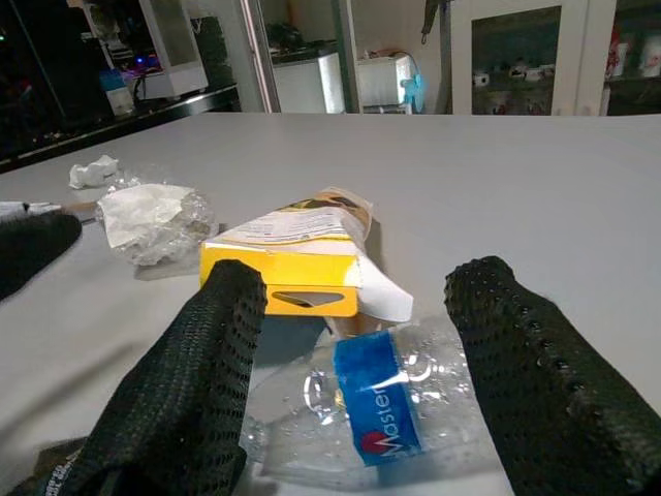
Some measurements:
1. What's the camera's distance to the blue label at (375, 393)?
15.3 centimeters.
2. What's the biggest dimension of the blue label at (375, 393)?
4.6 centimeters.
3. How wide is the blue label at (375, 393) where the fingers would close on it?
2.3 centimeters.
